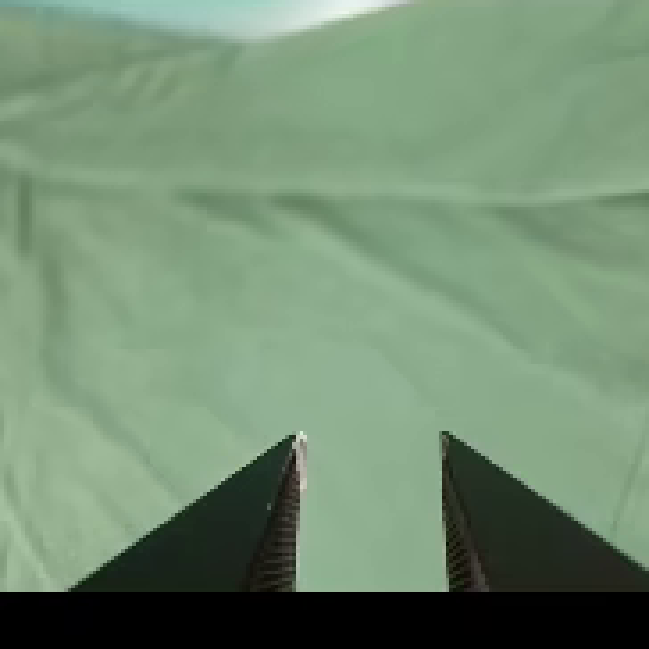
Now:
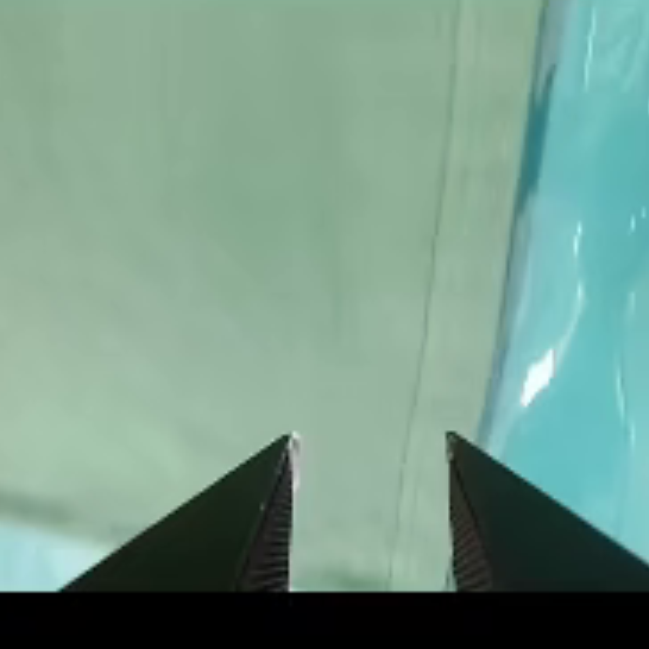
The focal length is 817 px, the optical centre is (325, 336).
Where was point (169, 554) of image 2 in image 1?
on the gripper
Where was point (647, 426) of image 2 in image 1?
out of view
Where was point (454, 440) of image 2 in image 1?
on the gripper
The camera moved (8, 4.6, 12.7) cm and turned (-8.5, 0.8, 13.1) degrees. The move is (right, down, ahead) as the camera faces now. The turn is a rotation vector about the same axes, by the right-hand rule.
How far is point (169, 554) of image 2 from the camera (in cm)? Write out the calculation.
In image 1: it moves with the camera, so can't triangulate
Depth by eye ~ 11.3 cm
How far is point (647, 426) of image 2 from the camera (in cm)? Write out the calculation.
In image 1: out of view, so can't triangulate
Depth by eye ~ 26.6 cm
